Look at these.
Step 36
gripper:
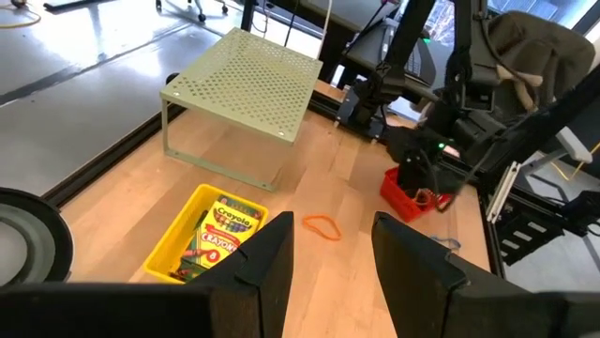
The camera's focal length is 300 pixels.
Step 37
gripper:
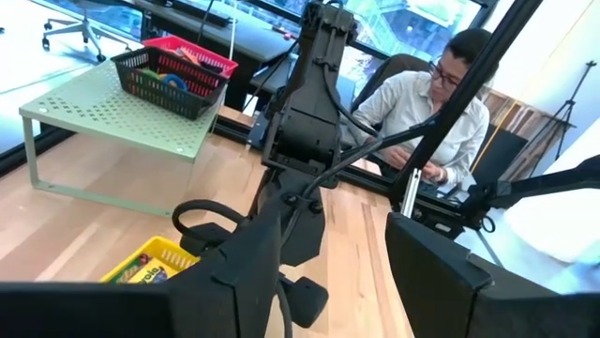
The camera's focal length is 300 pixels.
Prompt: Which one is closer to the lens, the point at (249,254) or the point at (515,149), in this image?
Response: the point at (249,254)

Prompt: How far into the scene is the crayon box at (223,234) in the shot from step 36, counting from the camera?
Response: 40.7 cm

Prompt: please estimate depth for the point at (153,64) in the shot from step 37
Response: 58.9 cm

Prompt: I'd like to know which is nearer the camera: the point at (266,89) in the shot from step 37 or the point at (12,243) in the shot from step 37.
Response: the point at (12,243) in the shot from step 37

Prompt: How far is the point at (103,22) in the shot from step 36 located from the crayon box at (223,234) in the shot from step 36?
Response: 253.5 cm

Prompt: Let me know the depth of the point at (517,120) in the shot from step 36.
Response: 64.4 cm

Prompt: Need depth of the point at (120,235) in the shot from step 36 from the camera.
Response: 41.0 cm

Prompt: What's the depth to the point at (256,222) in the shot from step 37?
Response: 9.3 cm

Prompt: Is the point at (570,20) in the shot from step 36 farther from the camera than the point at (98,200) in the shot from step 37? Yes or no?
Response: yes

